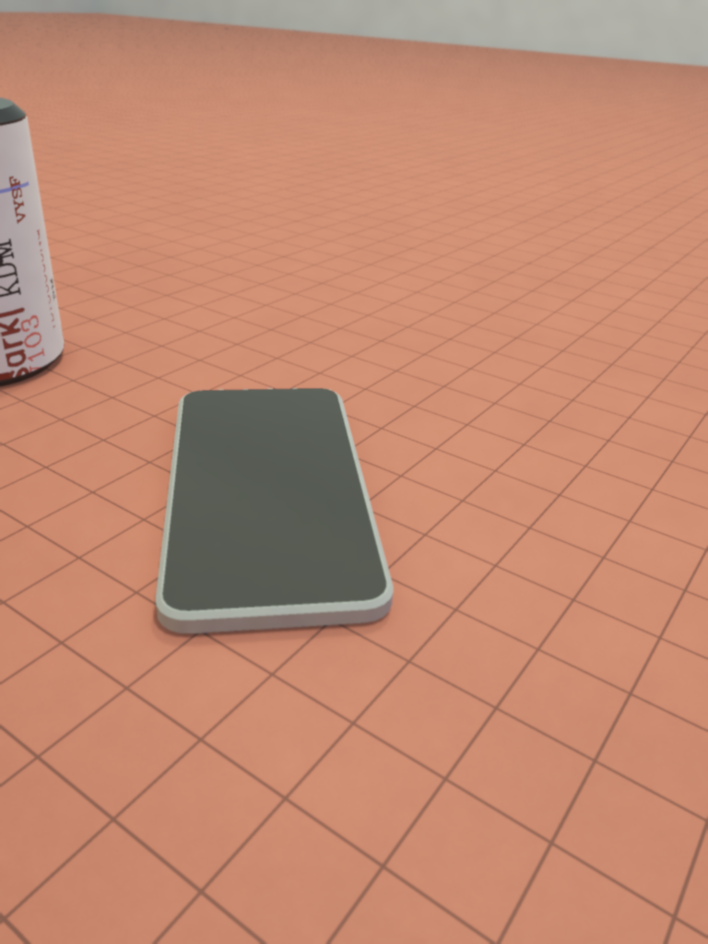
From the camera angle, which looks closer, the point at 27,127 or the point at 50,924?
the point at 50,924

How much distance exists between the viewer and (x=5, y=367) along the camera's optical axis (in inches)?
13.12

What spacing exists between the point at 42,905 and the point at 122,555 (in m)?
0.11

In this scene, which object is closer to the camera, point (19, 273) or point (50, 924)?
point (50, 924)

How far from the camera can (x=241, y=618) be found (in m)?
0.21

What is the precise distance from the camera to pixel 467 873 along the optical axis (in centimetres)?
16.1

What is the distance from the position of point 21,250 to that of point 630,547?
267 mm

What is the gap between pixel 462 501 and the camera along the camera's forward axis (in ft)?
0.92

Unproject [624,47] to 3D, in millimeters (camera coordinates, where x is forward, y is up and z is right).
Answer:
(2612, 1439, 917)

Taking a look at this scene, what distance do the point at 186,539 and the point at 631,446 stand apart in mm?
189

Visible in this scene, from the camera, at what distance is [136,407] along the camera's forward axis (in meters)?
0.33

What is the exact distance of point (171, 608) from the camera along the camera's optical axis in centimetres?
21.3

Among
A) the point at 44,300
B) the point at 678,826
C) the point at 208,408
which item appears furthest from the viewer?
the point at 44,300

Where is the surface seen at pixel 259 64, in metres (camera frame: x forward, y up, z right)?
(1.798, 0.952, -0.221)

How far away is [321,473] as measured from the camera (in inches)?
10.86

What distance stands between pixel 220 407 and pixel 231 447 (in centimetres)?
3.3

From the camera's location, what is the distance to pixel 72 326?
0.40m
